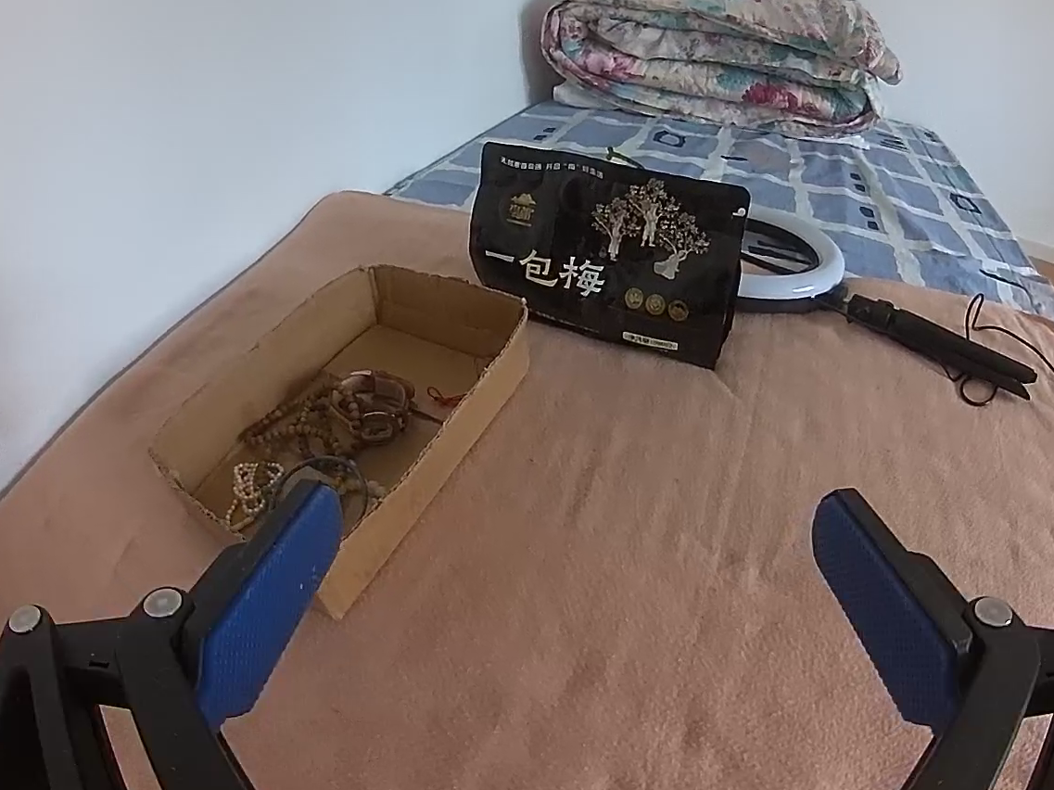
Along the viewing direction, how far away is the black snack bag at (621, 253) (cm)? Roughly is fine.
Around 46 centimetres.
I want to know how far the box at (456, 337) is from the camera. Measure in cm. Roughly is fine.
The depth is 47 centimetres.
How far is it from the box at (456, 337) over to the black snack bag at (621, 253) (cm)? Roughly is fine.
About 15 centimetres, straight-line.
Tell me if the black snack bag at (621, 253) is wider than 7 centimetres.
Yes
